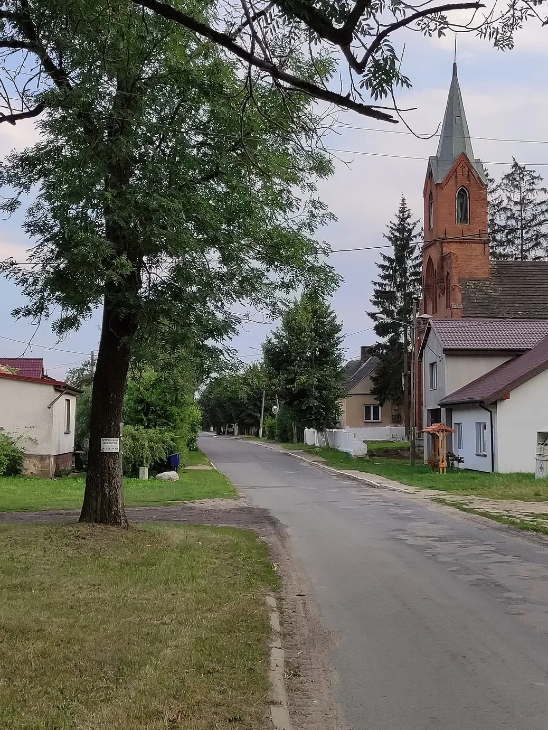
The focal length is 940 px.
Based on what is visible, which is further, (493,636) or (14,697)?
(493,636)

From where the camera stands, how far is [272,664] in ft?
24.2

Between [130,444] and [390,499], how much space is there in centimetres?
1255

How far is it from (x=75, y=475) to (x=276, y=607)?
92.7 feet

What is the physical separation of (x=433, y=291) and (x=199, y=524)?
35946 millimetres

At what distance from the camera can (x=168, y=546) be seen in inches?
545

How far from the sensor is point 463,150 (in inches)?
2134

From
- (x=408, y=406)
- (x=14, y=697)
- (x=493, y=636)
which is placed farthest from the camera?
(x=408, y=406)

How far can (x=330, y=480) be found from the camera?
1379 inches

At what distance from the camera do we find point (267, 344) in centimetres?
6367

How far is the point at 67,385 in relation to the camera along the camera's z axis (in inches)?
1452

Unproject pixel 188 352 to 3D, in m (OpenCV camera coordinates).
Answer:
(-1.29, -0.19, 14.15)

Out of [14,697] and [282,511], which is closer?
[14,697]

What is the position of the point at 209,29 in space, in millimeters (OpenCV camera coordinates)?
(-439, -2274, 6329)

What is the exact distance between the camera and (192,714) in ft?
19.3

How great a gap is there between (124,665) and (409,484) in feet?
86.6

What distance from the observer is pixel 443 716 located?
631 cm

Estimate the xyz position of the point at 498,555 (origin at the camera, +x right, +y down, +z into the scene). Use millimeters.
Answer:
(3366, 2854, 14254)

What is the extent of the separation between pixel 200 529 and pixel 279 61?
10.5m

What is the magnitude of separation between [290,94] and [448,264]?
39.0m

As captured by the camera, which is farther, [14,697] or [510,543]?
[510,543]

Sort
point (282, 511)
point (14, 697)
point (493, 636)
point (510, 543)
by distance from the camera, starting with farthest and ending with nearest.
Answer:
point (282, 511)
point (510, 543)
point (493, 636)
point (14, 697)

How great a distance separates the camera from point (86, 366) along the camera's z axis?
39258 mm
